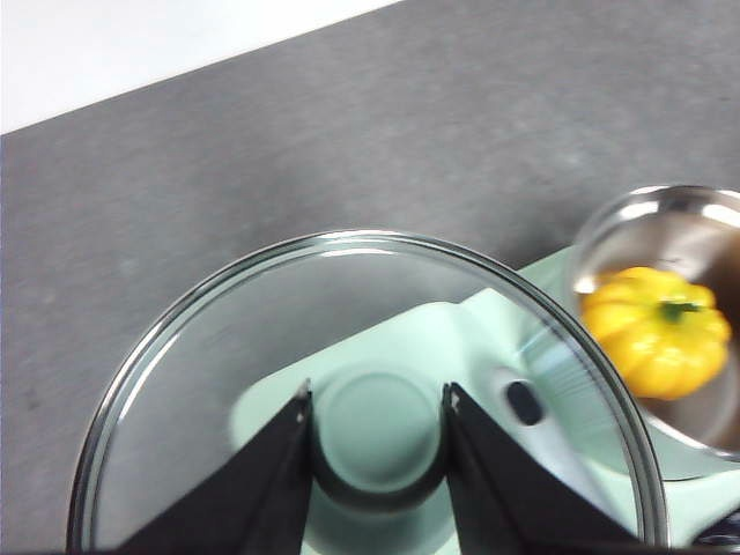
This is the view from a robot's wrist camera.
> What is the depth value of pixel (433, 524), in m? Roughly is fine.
Approx. 0.11 m
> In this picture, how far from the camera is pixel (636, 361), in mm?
Approx. 301 mm
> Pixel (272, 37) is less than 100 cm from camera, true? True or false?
True
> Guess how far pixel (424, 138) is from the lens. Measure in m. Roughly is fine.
Approx. 0.51 m
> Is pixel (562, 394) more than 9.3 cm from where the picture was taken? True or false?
True
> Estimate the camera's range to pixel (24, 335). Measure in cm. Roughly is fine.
Approx. 41 cm
